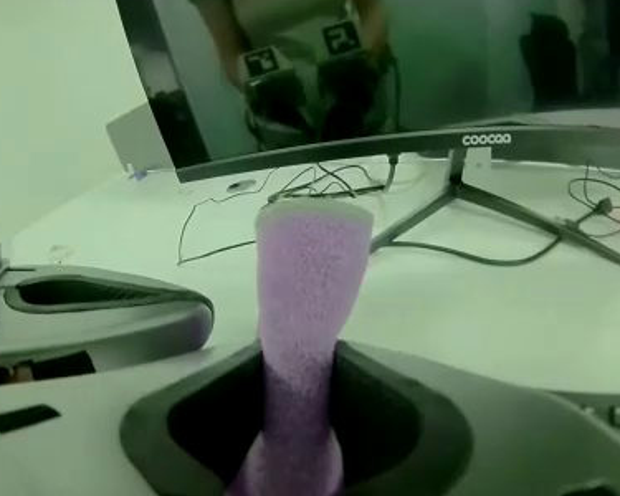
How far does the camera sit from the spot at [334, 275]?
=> 0.099 m.
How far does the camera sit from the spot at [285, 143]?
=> 0.208 m.
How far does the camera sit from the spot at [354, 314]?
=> 0.202 m.
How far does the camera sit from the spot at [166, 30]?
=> 0.153 m.
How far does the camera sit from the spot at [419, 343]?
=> 0.171 m.
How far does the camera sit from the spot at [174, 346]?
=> 0.091 m.
